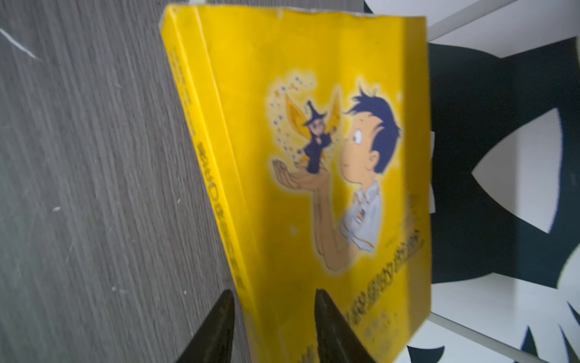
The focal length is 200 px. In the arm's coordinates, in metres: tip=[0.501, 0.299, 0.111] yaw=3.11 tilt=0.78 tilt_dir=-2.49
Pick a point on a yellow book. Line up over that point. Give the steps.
Yellow book: at (303, 88)
Spot straight below the gripper: (274, 299)
Gap right in the image ≈ 0.007 m
Gap up in the image ≈ 0.090 m
Image right, in the arm's axes = (cos(yaw), sin(yaw)) = (cos(3.11), sin(3.11)) = (-1.000, 0.032)
Image up, in the arm's axes = (-sin(yaw), cos(yaw)) = (-0.032, -1.000)
Move = gap right × image right + gap up × image up = 0.007 × (-1.000, 0.032) + 0.090 × (-0.032, -1.000) = (-0.010, -0.090) m
New position = tip + move = (0.501, 0.299) + (-0.010, -0.090) = (0.491, 0.209) m
Length of the move = √((-0.010)² + (-0.090)²) = 0.091 m
Lined up before the move (within 0.02 m)? 0.091 ≥ 0.02, so no
